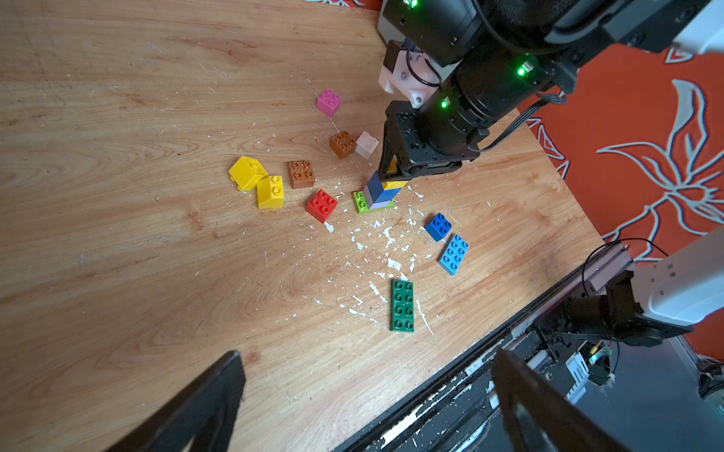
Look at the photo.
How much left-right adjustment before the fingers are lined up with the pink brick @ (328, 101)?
Left 6.3 cm
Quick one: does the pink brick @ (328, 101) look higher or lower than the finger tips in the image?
Higher
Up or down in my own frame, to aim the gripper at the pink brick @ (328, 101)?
Up
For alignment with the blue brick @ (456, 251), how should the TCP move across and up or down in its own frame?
Right 15.1 cm; down 14.7 cm
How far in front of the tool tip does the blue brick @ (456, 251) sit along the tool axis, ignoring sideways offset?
Approx. 28.8 cm
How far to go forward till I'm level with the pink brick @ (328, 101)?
Approx. 40.9 cm
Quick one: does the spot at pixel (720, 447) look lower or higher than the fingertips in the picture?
Lower
